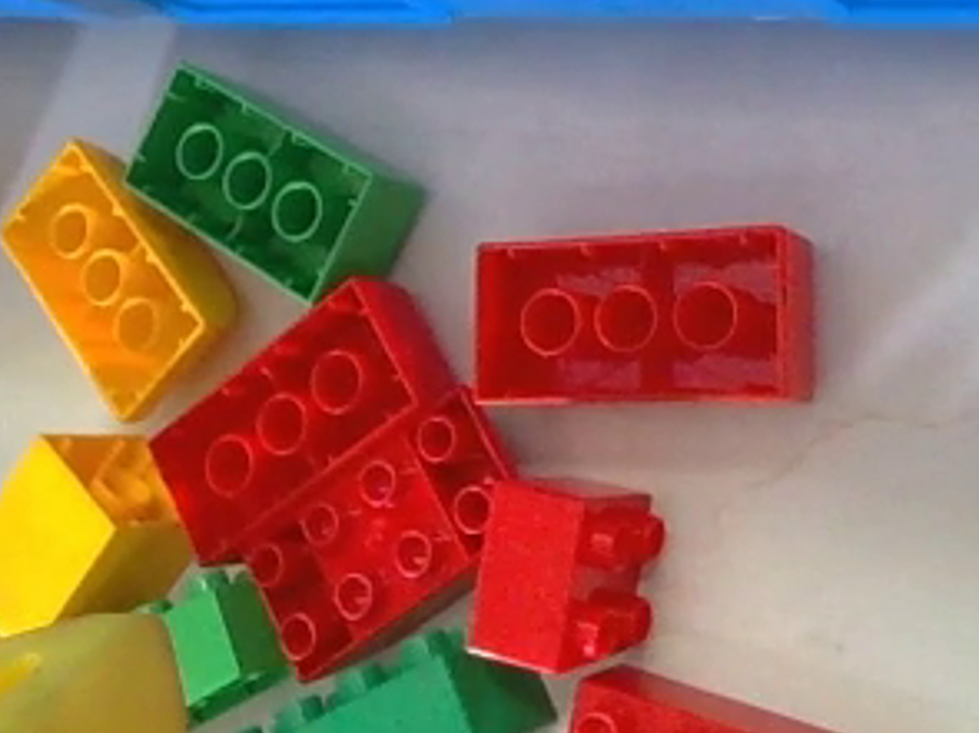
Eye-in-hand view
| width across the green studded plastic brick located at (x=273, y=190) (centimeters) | 3.2 |
